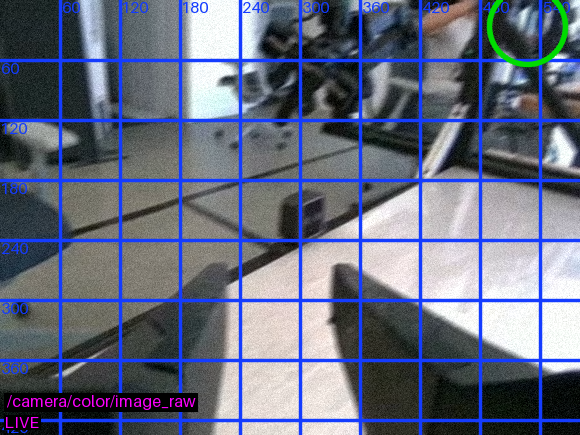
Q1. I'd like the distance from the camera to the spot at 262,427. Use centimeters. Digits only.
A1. 26.2

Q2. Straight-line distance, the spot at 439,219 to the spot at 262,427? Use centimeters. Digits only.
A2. 42.3

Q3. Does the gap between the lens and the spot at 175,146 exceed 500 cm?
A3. No

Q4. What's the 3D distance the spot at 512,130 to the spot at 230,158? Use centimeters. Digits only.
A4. 187.6

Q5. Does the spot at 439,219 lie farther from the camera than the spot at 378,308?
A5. Yes

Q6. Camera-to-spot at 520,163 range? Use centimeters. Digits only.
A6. 81.6

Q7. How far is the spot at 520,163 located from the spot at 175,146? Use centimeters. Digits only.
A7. 290.3

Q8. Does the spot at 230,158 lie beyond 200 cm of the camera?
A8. Yes

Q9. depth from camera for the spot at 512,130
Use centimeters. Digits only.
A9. 197.6

